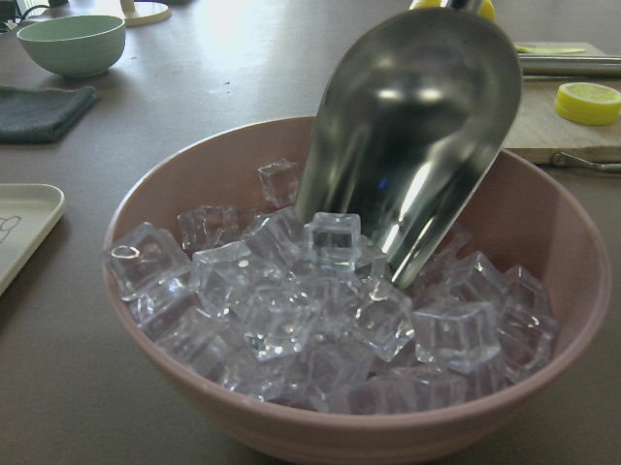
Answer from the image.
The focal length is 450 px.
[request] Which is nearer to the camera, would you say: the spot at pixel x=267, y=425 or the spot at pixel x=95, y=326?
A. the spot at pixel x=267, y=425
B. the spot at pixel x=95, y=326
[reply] A
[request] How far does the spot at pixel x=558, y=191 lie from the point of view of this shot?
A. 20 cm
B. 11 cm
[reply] A
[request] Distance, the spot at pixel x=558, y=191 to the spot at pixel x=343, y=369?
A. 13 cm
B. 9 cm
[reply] A
